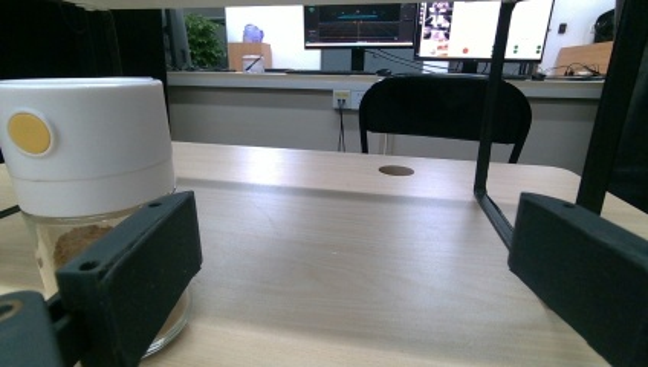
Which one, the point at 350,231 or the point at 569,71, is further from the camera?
the point at 569,71

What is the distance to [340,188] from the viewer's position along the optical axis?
1.299ft

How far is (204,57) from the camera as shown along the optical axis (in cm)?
415.2

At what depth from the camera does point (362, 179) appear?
43.0 cm

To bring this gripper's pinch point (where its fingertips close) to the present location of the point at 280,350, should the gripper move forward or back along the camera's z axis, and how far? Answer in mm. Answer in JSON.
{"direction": "forward", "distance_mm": 57}

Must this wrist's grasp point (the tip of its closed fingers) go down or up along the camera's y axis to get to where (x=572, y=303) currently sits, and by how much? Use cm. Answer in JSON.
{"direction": "down", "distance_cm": 2.1}

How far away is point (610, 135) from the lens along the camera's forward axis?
0.165 metres

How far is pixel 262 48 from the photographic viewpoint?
14.038 ft

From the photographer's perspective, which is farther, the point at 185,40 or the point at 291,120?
the point at 185,40

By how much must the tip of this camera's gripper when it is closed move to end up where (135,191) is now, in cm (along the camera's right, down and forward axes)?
(-8.5, -0.3, 2.1)

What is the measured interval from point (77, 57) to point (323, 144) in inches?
43.21

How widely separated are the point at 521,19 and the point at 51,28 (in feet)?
6.535

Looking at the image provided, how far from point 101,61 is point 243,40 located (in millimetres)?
3308

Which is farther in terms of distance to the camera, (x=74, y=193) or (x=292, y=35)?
(x=292, y=35)

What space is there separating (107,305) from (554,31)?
477.6 cm

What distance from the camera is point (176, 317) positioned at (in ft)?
0.554

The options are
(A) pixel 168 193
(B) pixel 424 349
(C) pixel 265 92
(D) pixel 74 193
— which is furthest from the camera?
(C) pixel 265 92

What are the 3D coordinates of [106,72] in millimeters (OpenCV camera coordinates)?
(-880, -445, 1336)

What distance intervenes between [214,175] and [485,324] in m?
0.358

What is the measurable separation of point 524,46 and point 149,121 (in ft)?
6.097

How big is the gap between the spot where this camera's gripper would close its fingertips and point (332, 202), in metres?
0.243

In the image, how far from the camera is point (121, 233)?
0.218 ft

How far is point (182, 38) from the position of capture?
6.685ft

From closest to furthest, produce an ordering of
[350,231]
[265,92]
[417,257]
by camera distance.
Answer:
[417,257]
[350,231]
[265,92]

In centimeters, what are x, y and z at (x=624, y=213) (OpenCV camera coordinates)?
(31.3, 3.2, 34.2)

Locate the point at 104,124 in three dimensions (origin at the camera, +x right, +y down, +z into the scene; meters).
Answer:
(-0.079, -0.021, 0.120)

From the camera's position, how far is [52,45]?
1.271 meters
